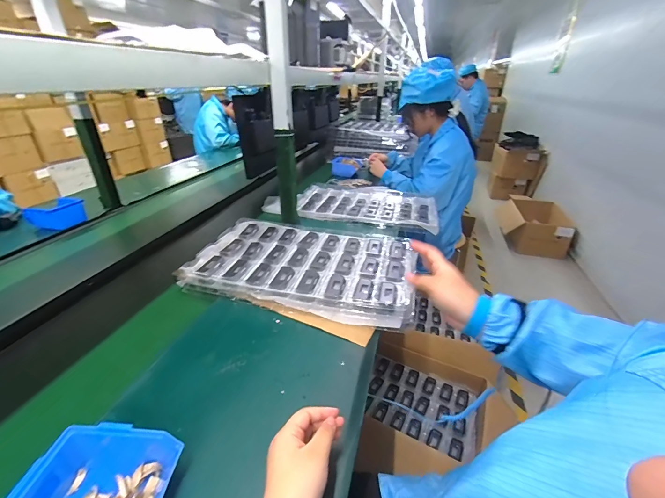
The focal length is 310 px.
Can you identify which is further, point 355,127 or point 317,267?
point 355,127

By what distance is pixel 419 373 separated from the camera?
3.809ft

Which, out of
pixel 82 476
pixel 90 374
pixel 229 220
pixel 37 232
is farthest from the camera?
pixel 229 220

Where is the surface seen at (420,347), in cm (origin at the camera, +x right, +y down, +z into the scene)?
(33.7, 37.5, 118.2)

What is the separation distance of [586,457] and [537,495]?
0.044 m

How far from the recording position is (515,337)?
40.2 centimetres

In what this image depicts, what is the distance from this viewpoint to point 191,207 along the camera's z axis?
4.316 feet

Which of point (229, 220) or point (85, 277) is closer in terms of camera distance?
point (85, 277)

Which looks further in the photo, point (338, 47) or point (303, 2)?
point (338, 47)

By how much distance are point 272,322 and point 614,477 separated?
0.518 meters

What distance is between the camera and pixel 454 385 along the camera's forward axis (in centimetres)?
112.0

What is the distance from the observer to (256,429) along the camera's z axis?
0.442m

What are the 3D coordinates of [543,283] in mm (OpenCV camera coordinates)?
(1292, 212, 1891)

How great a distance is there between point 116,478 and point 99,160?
1025mm

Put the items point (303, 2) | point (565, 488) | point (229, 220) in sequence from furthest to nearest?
point (303, 2) → point (229, 220) → point (565, 488)

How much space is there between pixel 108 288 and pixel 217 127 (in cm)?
146.6

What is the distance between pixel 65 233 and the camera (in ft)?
3.237

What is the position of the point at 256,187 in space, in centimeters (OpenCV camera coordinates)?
(-34.9, -28.4, 142.6)

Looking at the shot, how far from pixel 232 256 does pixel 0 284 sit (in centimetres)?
62.8

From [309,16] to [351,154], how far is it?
820 mm

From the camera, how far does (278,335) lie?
0.591 m

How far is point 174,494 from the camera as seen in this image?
0.370 metres

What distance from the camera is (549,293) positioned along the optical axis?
186.8 centimetres
